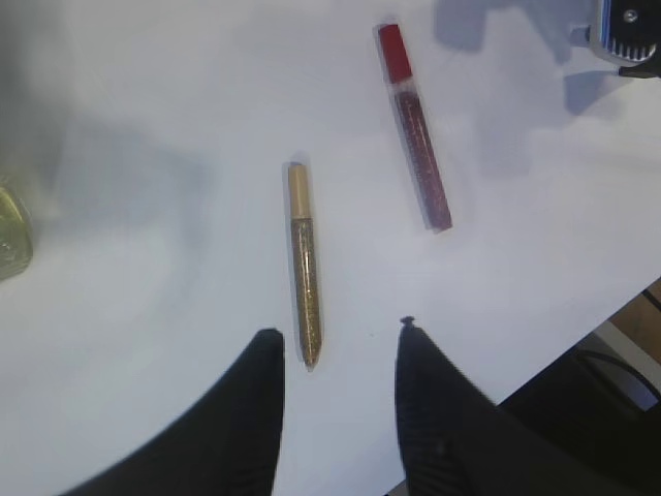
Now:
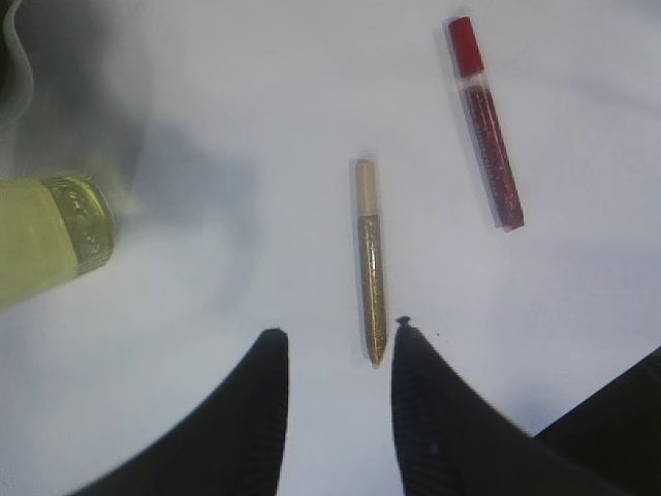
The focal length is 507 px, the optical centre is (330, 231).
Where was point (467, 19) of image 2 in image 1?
[395, 26]
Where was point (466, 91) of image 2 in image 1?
[395, 96]
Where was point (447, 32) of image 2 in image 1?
[377, 39]
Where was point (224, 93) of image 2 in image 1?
[151, 93]
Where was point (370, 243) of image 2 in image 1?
[303, 245]
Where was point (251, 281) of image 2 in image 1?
[182, 286]
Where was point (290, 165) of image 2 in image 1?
[222, 168]
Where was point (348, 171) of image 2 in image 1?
[281, 173]
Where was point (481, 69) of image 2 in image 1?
[410, 76]
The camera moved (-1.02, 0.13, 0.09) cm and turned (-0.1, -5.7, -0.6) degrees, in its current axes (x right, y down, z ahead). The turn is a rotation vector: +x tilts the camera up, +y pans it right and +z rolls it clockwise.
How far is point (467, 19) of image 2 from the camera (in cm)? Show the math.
Same point in image 1: (395, 26)
Lens distortion: small
With the camera's turn undone = (395, 26) rotated by (0.1, 5.7, 0.6) degrees = (449, 22)
Shift in x = 449 - 467 = -18 px
Pixels from centre = 449 - 330 = 119 px
Depth = (focal length * move right - pixels from centre * move ahead) / shift = (507 * (-1.02) - 119 * 0.09) / (-18) = (-517.14 - 10.71) / (-18) = -527.85 / (-18) = 29.3 cm
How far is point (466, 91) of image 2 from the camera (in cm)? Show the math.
Same point in image 1: (395, 96)
Lens distortion: small
With the camera's turn undone = (395, 96) rotated by (0.1, 5.7, 0.6) degrees = (449, 94)
Shift in x = 449 - 466 = -17 px
Pixels from centre = 449 - 330 = 119 px
Depth = (focal length * move right - pixels from centre * move ahead) / shift = (507 * (-1.02) - 119 * 0.09) / (-17) = (-517.14 - 10.71) / (-17) = -527.85 / (-17) = 31.1 cm
